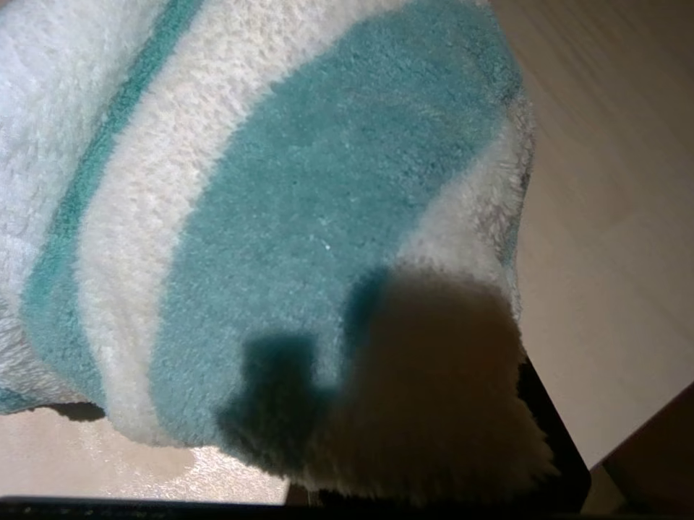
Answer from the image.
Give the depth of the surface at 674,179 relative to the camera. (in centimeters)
Roughly 21.4 centimeters from the viewpoint.
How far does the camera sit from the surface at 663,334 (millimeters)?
I'd estimate 186 millimeters.
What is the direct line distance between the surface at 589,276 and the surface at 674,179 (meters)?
They're about 0.073 meters apart.
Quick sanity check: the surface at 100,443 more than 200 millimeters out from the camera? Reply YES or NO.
NO
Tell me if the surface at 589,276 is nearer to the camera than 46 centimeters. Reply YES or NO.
YES
